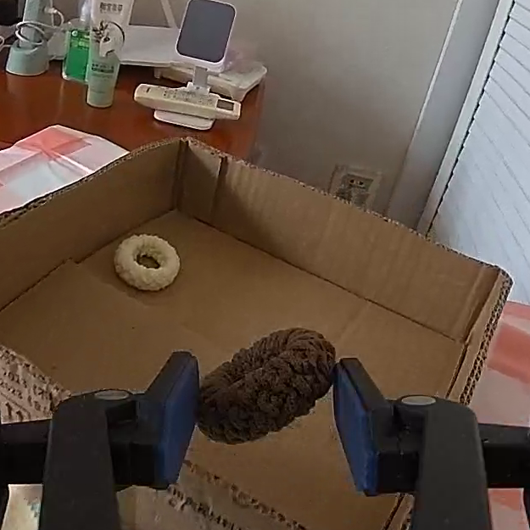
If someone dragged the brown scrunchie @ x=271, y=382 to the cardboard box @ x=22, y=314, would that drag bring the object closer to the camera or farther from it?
farther

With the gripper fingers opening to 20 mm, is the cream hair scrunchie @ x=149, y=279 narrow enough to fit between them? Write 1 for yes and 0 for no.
0

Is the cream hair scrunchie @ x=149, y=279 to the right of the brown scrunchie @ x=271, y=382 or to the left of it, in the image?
left

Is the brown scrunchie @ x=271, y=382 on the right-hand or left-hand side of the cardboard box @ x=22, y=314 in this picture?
right

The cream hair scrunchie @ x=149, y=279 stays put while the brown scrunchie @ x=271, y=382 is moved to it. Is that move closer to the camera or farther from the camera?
farther

